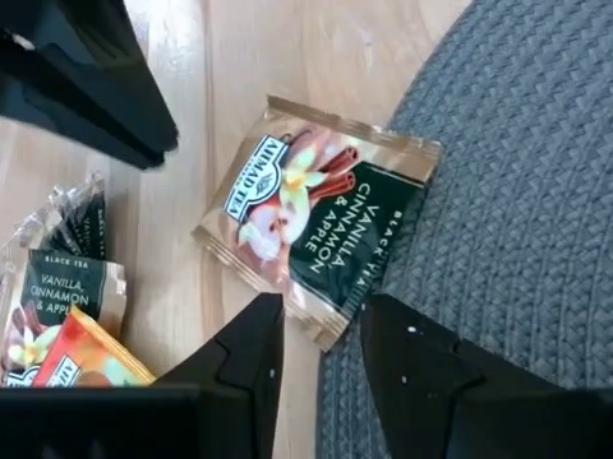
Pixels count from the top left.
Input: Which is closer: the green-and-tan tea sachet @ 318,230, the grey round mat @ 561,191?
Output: The grey round mat
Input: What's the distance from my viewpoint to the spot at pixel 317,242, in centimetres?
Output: 13.5 cm
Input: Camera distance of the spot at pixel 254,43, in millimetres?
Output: 189 mm
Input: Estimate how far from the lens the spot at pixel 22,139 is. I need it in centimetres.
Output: 28.8 cm
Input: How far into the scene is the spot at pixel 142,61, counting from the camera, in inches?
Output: 5.9 in
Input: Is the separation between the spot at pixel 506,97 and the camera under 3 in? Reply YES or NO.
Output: NO
